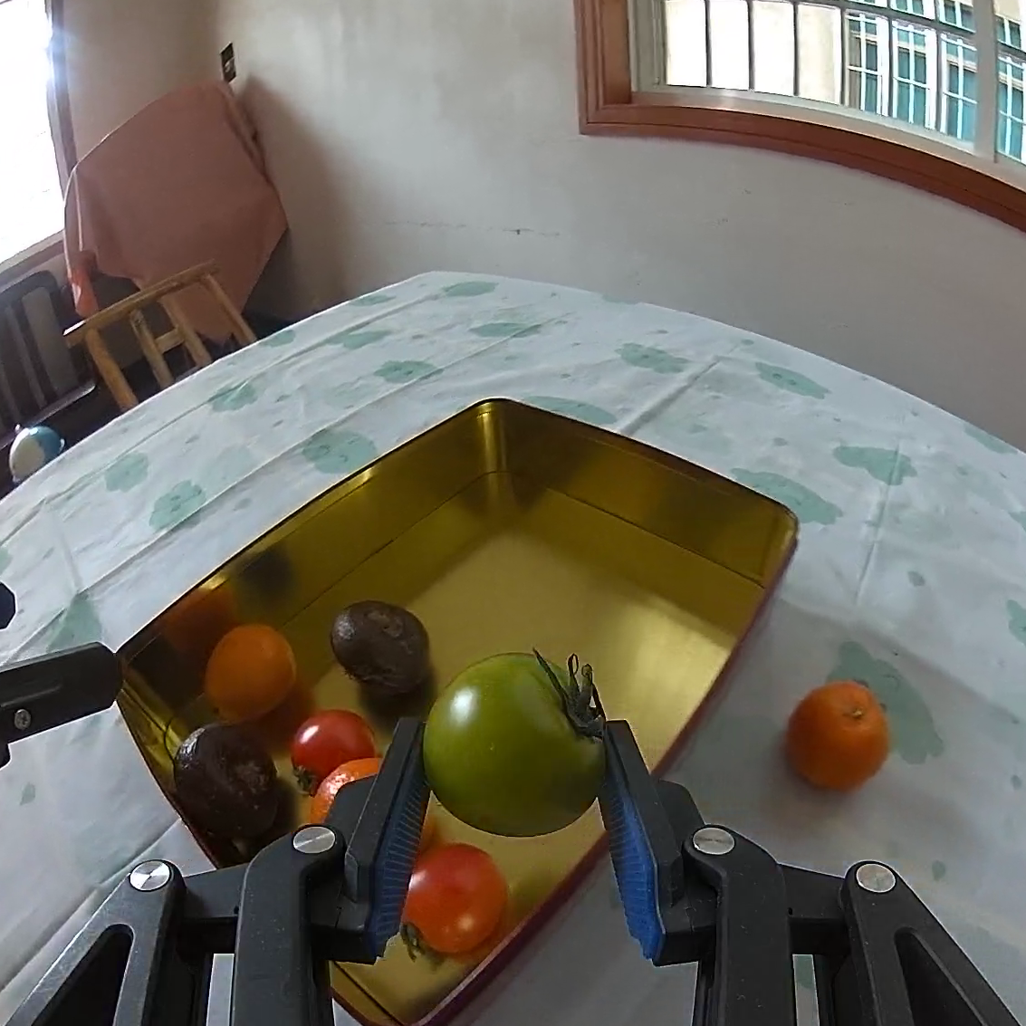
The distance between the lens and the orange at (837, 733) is 161mm.
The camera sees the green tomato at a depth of 96mm.
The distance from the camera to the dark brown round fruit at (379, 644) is 202mm.
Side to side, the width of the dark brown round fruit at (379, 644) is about 37mm.
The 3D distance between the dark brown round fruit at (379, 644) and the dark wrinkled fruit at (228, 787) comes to 76mm.
